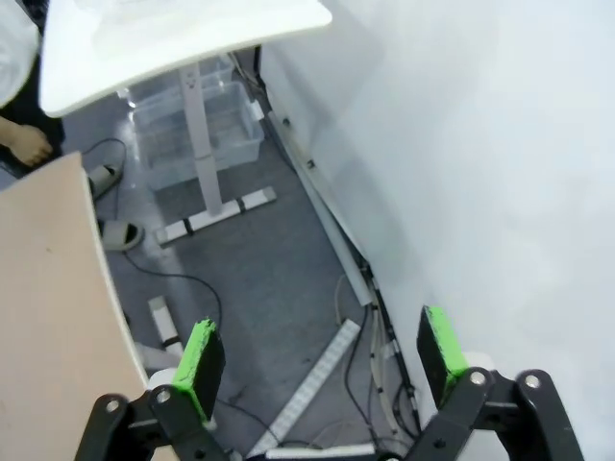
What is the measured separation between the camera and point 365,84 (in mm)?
899

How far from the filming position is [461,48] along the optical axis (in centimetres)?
55.6

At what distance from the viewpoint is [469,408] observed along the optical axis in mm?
75

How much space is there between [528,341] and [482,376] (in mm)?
711

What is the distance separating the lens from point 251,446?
3.557 feet

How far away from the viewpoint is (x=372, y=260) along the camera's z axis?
4.113 feet

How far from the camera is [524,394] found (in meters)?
0.075

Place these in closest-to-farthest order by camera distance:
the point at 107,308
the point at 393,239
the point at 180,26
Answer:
the point at 107,308 → the point at 180,26 → the point at 393,239

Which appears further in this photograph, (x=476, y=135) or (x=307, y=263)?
(x=307, y=263)

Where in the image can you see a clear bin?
[231,125]

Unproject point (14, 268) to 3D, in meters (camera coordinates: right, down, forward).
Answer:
(-0.419, 0.040, 0.389)

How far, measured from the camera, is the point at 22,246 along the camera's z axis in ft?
1.324

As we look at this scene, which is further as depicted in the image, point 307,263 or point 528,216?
point 307,263

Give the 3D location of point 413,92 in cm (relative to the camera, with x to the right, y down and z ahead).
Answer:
(26.1, -34.7, 74.2)

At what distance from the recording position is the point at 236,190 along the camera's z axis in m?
1.488

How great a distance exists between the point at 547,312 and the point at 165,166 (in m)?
1.429

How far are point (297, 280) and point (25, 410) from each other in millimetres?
1095

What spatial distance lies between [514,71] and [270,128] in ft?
4.247
